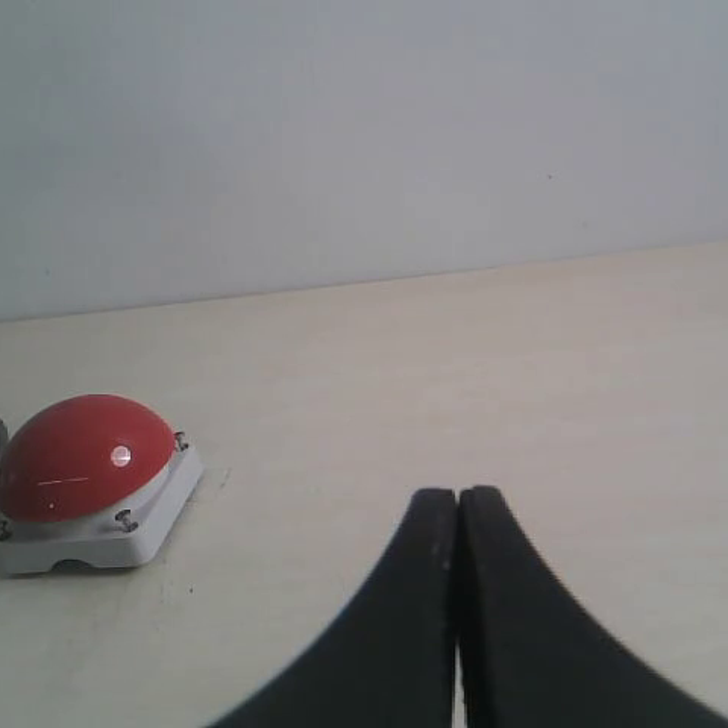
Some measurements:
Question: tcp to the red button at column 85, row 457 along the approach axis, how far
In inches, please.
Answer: That'd be 9.5 in.

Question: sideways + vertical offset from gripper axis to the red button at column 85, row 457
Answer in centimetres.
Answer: Move 18.5 cm left and 12.0 cm down.

